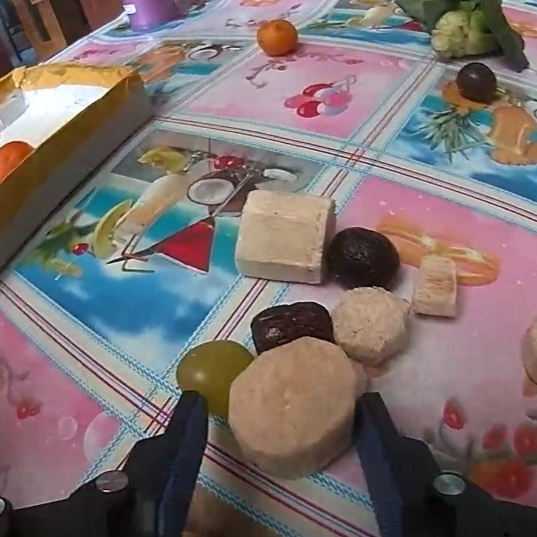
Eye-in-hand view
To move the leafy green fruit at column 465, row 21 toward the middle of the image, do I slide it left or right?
left
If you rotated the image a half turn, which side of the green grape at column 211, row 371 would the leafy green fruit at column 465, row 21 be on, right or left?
left
